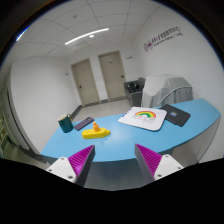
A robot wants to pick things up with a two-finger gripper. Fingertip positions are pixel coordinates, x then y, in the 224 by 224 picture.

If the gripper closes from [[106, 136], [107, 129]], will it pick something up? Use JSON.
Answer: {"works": false, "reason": "slips"}

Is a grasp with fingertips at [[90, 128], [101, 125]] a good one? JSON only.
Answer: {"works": true}

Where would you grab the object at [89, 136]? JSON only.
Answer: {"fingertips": [[91, 127], [100, 126]]}

